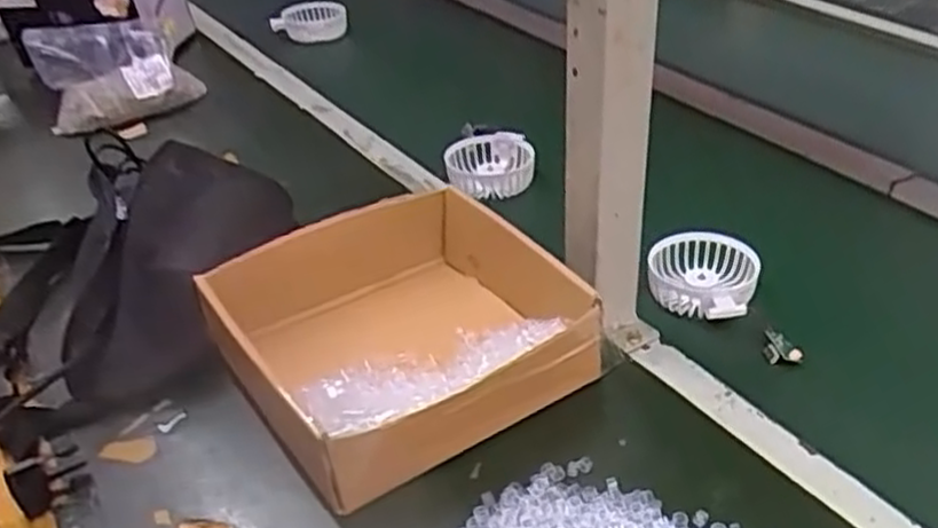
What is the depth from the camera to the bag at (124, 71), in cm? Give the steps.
Opposite edges: (56, 115), (205, 89)
True size parallel to the image plane ≈ 17.2 cm
Size in pixels = √((205 - 56)² + (115 - 89)²) = 151 px
Focal length ≈ 840 px
Depth = focal length · true size / size in pixels = 840 · 17.2 / 151 = 95.7 cm
